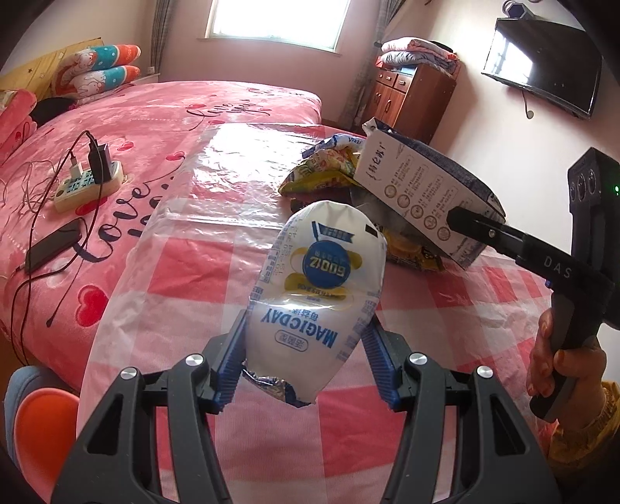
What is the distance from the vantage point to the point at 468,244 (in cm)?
15.5

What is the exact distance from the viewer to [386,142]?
0.560ft

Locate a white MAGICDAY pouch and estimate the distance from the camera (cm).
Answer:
(318, 287), 10.2 cm

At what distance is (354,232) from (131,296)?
14.9 cm

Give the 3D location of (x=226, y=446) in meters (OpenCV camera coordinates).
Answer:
(-0.041, 0.099, 0.086)

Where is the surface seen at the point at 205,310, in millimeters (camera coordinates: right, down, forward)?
(-64, 37, 138)

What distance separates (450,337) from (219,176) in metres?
0.278

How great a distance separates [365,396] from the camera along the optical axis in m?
0.121

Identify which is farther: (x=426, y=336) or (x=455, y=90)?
(x=455, y=90)

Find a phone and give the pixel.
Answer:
(52, 244)

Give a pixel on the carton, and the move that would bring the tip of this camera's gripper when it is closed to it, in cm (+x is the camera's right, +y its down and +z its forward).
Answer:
[419,186], offset (8.9, -8.7, 3.6)

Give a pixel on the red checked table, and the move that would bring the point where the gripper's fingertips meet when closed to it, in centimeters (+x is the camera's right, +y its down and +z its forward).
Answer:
[186, 279], offset (-8.3, -1.6, 1.9)

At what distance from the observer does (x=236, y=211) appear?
0.683 ft

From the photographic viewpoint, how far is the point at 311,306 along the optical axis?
9.6 cm

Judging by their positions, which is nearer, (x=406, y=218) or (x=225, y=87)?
(x=406, y=218)

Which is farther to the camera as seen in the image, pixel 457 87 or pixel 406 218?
pixel 457 87

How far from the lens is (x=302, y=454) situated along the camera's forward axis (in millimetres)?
91

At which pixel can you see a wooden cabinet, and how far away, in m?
(411,101), 1.194 m

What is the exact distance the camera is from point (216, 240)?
180mm

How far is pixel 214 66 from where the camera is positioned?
71.21 inches

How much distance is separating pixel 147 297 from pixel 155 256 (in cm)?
3.7

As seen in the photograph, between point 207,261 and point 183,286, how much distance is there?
27 mm

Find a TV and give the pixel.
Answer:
(543, 66)
